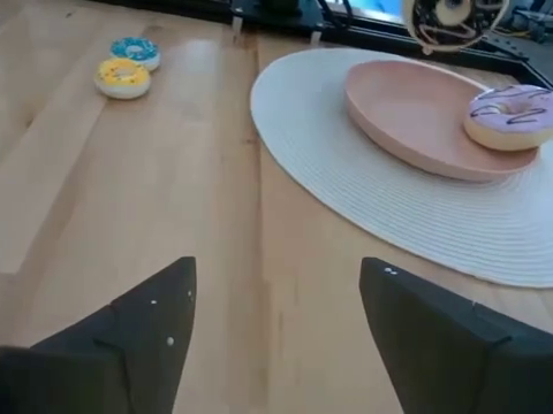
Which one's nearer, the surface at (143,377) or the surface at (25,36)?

The surface at (143,377) is in front.

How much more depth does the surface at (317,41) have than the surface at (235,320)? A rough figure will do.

Approximately 29 cm.

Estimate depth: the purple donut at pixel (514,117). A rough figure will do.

The camera is 37 cm from the purple donut at pixel (514,117).

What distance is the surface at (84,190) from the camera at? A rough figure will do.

Approximately 25 cm.

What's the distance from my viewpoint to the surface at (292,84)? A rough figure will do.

About 41 cm.

